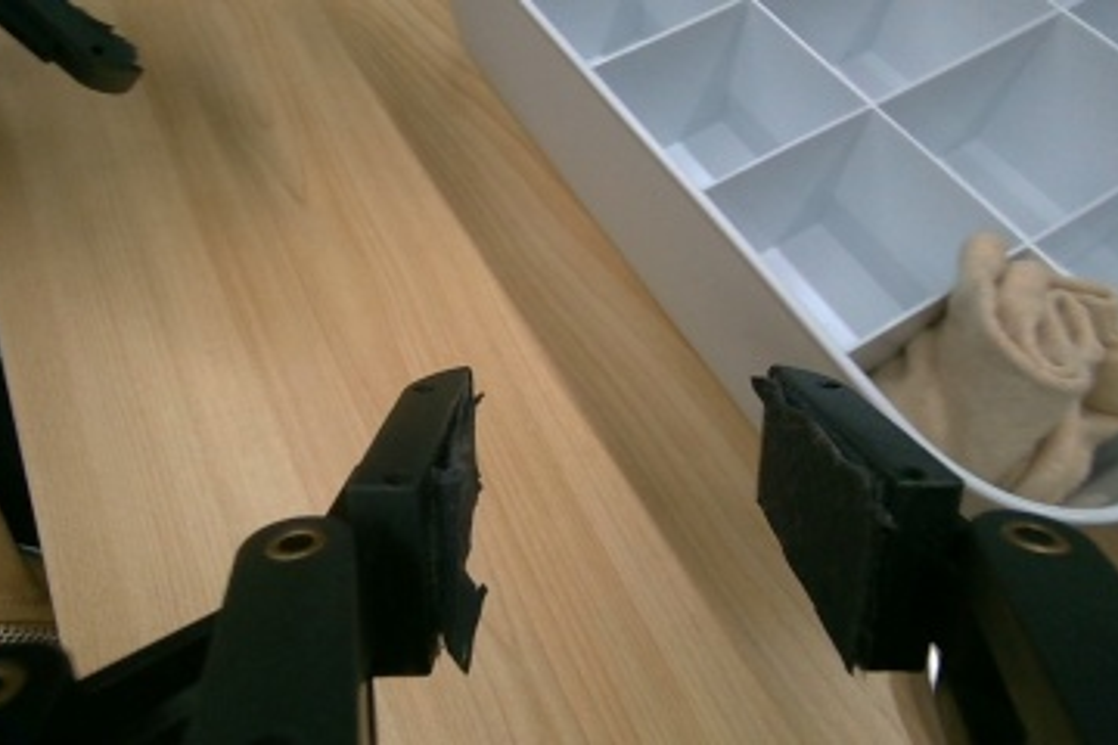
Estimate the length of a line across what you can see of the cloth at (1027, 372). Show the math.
Actual size ≈ 5.4 cm
Edges: (945, 313), (1116, 436)
Apparent size = √((1116 - 945)² + (436 - 313)²) = 211 px
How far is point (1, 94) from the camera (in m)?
0.315
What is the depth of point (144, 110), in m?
0.305
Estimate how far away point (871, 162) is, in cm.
21.5
